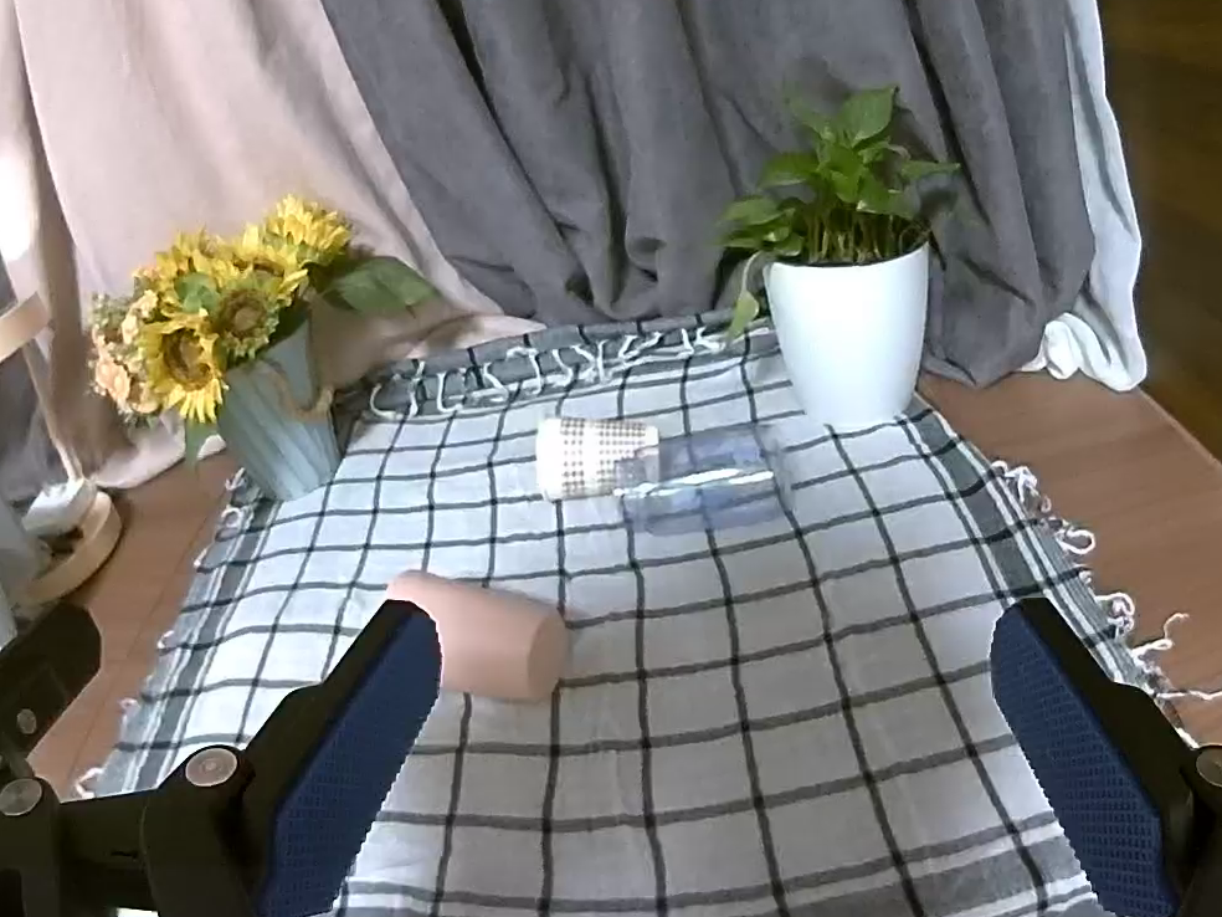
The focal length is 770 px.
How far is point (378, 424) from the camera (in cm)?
77.3
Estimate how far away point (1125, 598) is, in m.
0.424
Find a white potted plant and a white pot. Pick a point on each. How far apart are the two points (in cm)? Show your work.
White potted plant: at (837, 219), depth ≈ 58.9 cm
White pot: at (851, 326), depth ≈ 58.5 cm
Gap in the image plane ≈ 8.6 cm
Depth gap = 58.9 - 58.5 = 0.4 cm
Distance = √(gap in the image plane² + depth gap²) = √(8.6² + 0.4²) = 8.6 cm
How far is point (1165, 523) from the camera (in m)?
0.480
